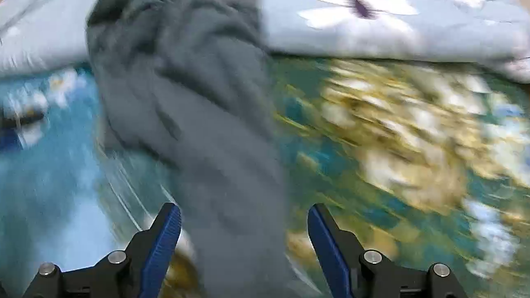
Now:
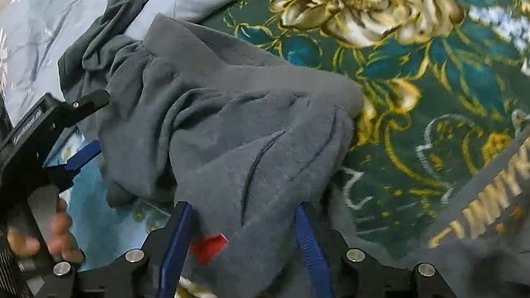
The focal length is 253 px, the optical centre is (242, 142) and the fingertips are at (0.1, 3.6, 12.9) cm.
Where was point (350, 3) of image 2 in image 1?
[386, 136]
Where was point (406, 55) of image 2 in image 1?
[399, 214]
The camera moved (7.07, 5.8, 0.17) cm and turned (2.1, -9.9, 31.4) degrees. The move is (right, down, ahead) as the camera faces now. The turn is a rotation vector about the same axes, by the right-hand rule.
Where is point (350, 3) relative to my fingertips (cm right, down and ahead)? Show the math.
Match in image 1: (386, 136)
Lens distortion: large, but it has little effect on this depth
Without the rotation = (386, 136) rotated by (-2.1, 9.9, -31.4) degrees = (422, 50)
Parallax in x = 422 - 350 = 72 px
Pixels from centre = 422 - 242 = 180 px
Depth = (focal length × move right - pixels from centre × move ahead) / parallax = (253 × 7.07 - 180 × 0.17) / 72 = (1788.71 - 30.6) / 72 = 1758.11 / 72 = 24.4 cm
Right of the camera ≈ 12.8 cm
Down from the camera ≈ -16.4 cm
Offset = (right, down, depth) - fingertips = (12.8, -16.4, 24.4) - (0.1, 3.6, 12.9) = (12.7, -20.0, 11.5) cm
Between the fingers? no
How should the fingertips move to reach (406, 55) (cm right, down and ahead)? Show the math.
Match in image 1: (399, 214)
Lens distortion: too large to triangulate
Estimated depth ≈ 19.3 cm
Right of the camera ≈ 15.6 cm
Down from the camera ≈ -8.3 cm
Offset = (right, down, depth) - fingertips = (15.6, -8.3, 19.3) - (0.1, 3.6, 12.9) = (15.5, -11.9, 6.4) cm
Between the fingers? no
